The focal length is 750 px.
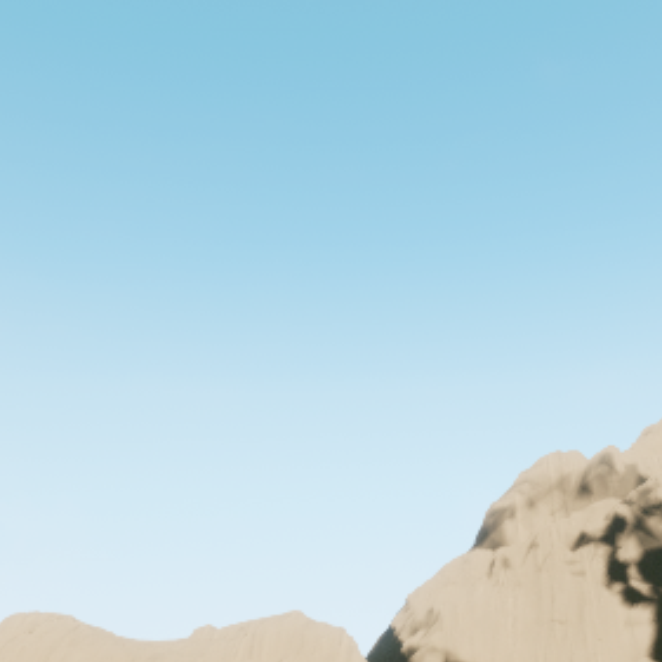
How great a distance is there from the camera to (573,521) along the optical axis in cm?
6561

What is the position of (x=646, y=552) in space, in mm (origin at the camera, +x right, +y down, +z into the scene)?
(24562, 16524, 59272)

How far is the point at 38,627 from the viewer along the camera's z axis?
58.8m

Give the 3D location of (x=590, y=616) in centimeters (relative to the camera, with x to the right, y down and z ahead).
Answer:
(1952, 2043, 5825)

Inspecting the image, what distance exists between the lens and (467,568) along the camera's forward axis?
67.0m

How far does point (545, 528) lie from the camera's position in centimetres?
6571

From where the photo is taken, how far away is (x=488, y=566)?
66.2m

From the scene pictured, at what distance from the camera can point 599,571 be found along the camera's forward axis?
199 ft

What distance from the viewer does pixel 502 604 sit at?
60.3 metres

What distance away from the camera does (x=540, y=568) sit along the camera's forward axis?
63.1 meters

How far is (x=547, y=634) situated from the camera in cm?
5773

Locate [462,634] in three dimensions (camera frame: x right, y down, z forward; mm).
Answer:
(10175, 21524, 59022)
